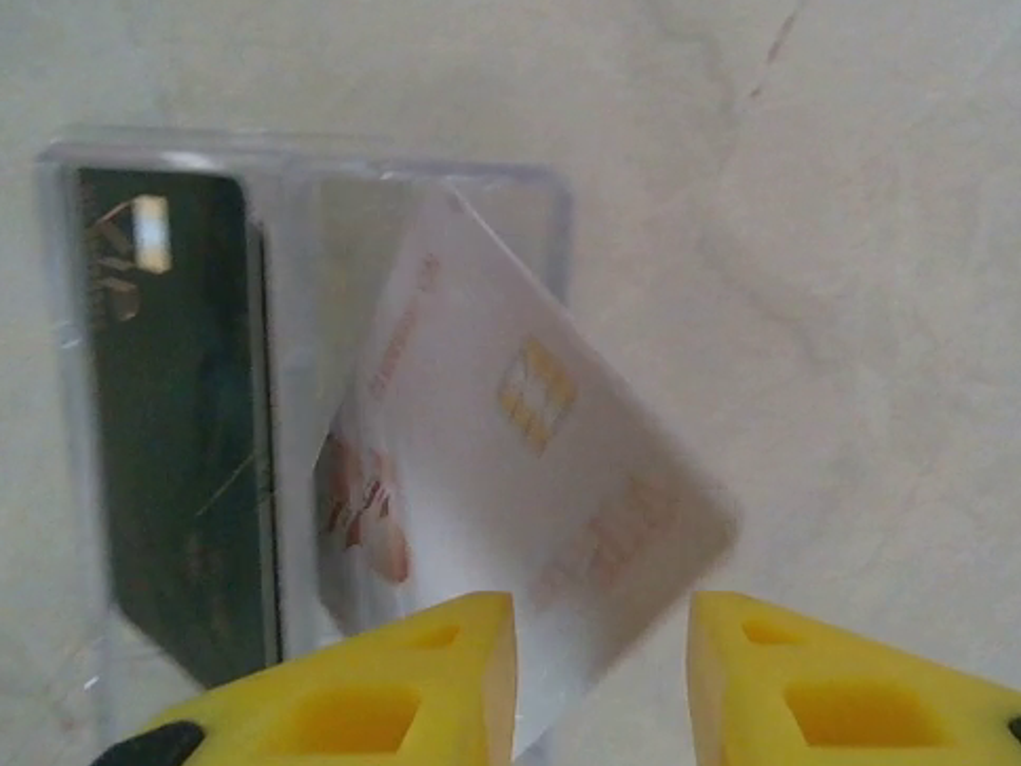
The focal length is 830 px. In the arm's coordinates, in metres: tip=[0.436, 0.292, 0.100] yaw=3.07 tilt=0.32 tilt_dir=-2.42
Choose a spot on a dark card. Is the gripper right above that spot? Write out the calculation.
Dark card: pixel (178, 406)
Going straight down, the gripper lands at: (508, 408)
Offset right in the image ~ -0.061 m
Offset up in the image ~ 0.009 m
Image right, in the arm's axes = (cos(yaw), sin(yaw)) = (cos(3.07), sin(3.07)) = (-0.997, 0.072)
Image up, in the arm's axes = (-sin(yaw), cos(yaw)) = (-0.072, -0.997)
Move = offset right * image right + offset up * image up = -0.061 * (-0.997, 0.072) + 0.009 * (-0.072, -0.997) = (0.060, -0.013) m
New position = tip + move = (0.436, 0.292) + (0.060, -0.013) = (0.496, 0.279) m
Distance to move = sqrt(0.060**2 + (-0.013)**2) = 0.061 m
Lined up (within 0.02 m)? 0.061 >= 0.02, so no
